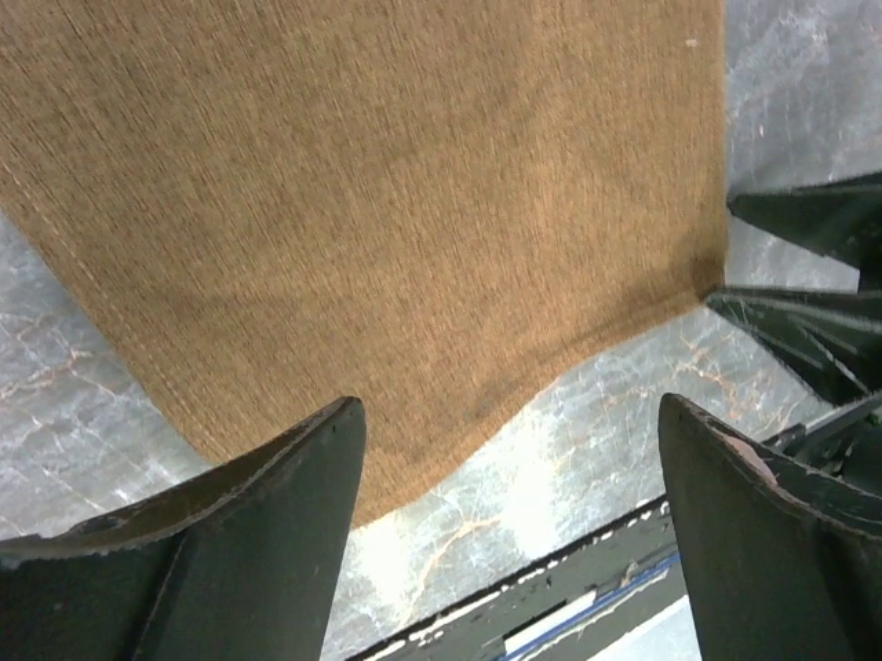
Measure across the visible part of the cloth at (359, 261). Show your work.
Real size: about 27.4 cm
Endpoints: (47, 261), (721, 261)
Size in the image = 721 - 47 = 674 px
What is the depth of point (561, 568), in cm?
35.4
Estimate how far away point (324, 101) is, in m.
0.174
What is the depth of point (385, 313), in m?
0.218
